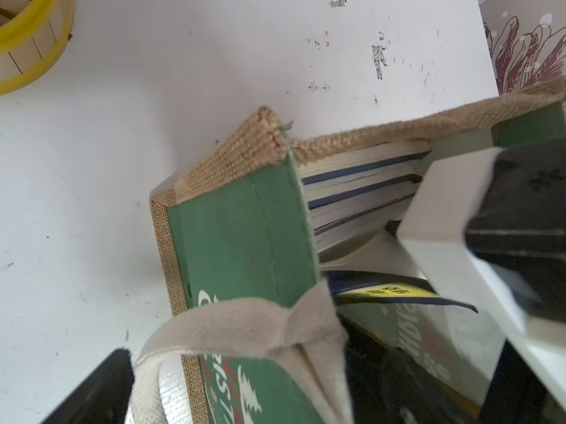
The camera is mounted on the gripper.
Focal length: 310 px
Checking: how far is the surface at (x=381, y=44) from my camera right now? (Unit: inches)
About 17.0 in
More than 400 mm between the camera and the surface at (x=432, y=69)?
Yes
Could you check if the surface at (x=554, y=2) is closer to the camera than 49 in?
Yes
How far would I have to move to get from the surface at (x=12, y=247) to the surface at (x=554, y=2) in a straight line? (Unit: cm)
About 82.5 cm
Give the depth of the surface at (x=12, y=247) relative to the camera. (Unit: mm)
About 221 mm
